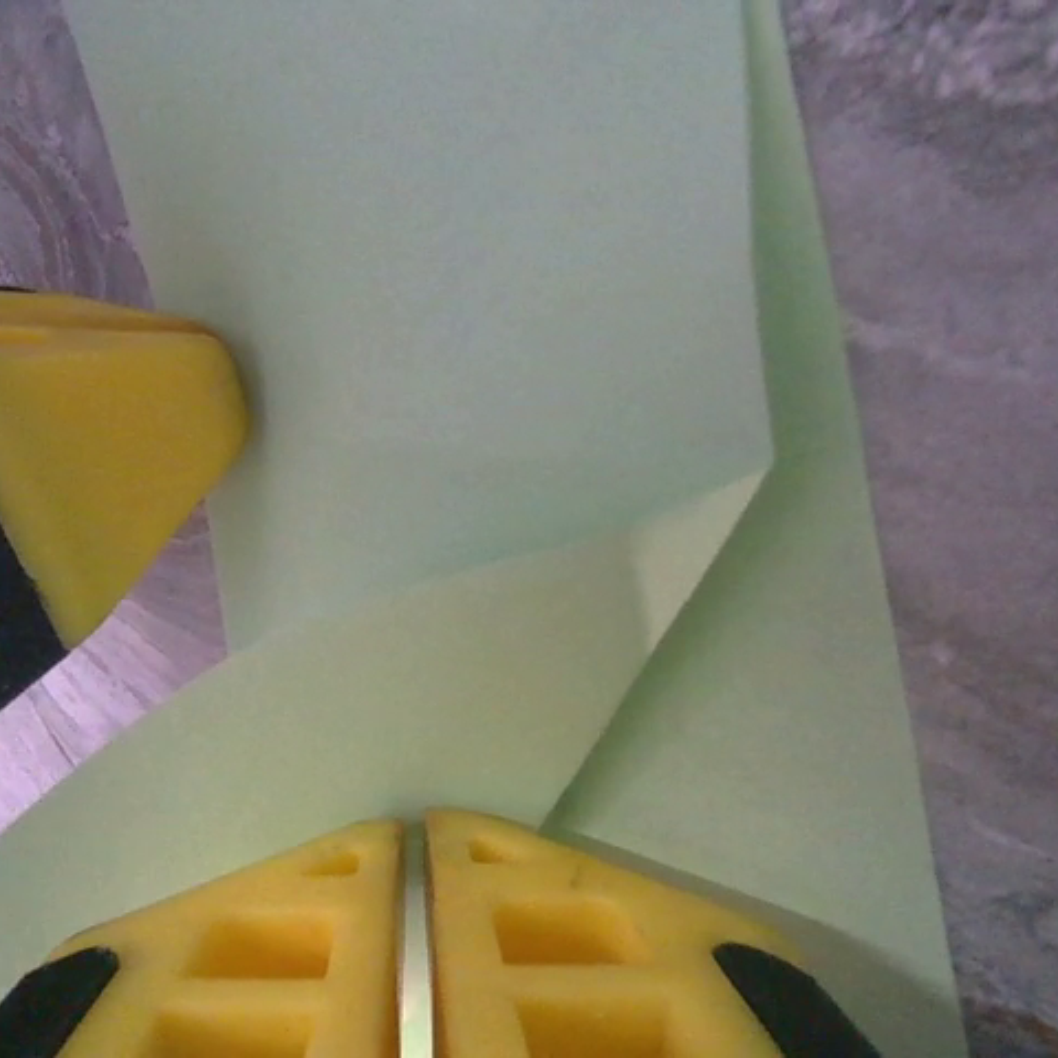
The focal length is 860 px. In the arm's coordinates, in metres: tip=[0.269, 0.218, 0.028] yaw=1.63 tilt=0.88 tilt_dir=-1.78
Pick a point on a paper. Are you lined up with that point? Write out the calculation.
Paper: pixel (428, 684)
Where the gripper would land if it went straight down: (500, 810)
Error right in the picture ≈ -0.005 m
Error up in the picture ≈ 0.016 m
Picture right, in the arm's axes = (cos(yaw), sin(yaw)) = (cos(1.63), sin(1.63)) = (-0.059, 0.998)
Picture up, in the arm's axes = (-sin(yaw), cos(yaw)) = (-0.998, -0.059)
Move = error right × picture right + error up × picture up = -0.005 × (-0.059, 0.998) + 0.016 × (-0.998, -0.059) = (-0.016, -0.006) m
Target = tip + move = (0.269, 0.218) + (-0.016, -0.006) = (0.253, 0.212) m
Length of the move = √((-0.016)² + (-0.006)²) = 0.017 m
Lined up (within 0.02 m)? 0.017 < 0.02, so yes
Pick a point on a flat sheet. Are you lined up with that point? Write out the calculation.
Flat sheet: pixel (448, 243)
Where the gripper would land if it went straight down: (500, 810)
Error right in the picture ≈ -0.006 m
Error up in the picture ≈ 0.064 m
Picture right, in the arm's axes = (cos(yaw), sin(yaw)) = (cos(1.63), sin(1.63)) = (-0.059, 0.998)
Picture up, in the arm's axes = (-sin(yaw), cos(yaw)) = (-0.998, -0.059)
Move = error right × picture right + error up × picture up = -0.006 × (-0.059, 0.998) + 0.064 × (-0.998, -0.059) = (-0.064, -0.010) m
Target = tip + move = (0.269, 0.218) + (-0.064, -0.010) = (0.205, 0.208) m
Length of the move = √((-0.064)² + (-0.010)²) = 0.065 m
Lined up (within 0.02 m)? 0.065 ≥ 0.02, so no
